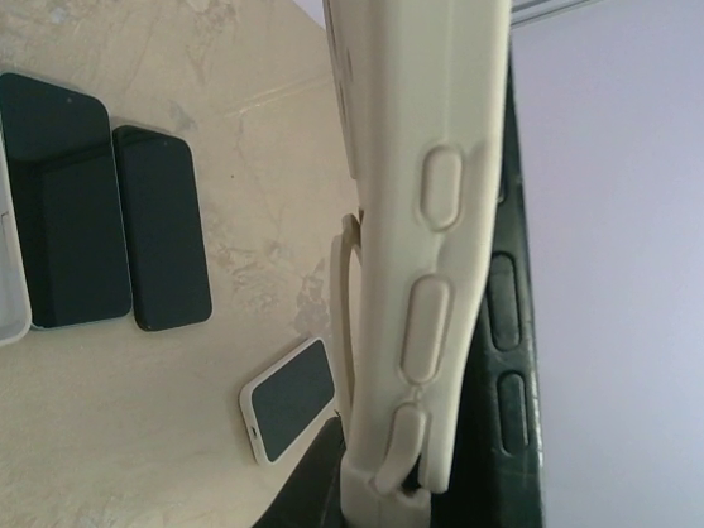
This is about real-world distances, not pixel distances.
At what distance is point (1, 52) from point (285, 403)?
0.338 metres

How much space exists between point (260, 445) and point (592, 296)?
1.714ft

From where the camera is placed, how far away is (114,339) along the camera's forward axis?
324 millimetres

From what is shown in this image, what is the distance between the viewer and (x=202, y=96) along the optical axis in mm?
448

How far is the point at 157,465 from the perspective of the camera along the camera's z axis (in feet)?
1.109

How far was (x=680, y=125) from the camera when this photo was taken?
65.4 cm

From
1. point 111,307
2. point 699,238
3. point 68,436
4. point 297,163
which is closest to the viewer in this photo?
point 68,436

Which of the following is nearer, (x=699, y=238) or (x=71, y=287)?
(x=71, y=287)

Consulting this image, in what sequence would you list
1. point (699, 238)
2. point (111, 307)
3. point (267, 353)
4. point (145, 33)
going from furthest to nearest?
point (699, 238)
point (267, 353)
point (145, 33)
point (111, 307)

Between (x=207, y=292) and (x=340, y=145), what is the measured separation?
0.384 m

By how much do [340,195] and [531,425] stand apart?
25.26 inches

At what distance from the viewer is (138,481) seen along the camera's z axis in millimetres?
322

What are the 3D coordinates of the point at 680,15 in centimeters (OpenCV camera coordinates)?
(44.5, -33.7, 64.9)

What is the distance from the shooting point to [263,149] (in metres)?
0.526

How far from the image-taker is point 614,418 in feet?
2.280

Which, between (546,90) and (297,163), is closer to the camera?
(297,163)

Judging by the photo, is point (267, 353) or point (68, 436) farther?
point (267, 353)

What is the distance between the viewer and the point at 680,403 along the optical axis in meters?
0.662

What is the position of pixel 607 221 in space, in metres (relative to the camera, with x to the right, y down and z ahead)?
(0.367, -0.061, 0.694)

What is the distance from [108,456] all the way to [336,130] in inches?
20.72

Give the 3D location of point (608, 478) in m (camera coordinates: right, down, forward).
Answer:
(0.376, 0.314, 0.699)

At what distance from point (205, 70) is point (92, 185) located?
0.192 meters

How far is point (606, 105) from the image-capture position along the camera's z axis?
69.0 cm
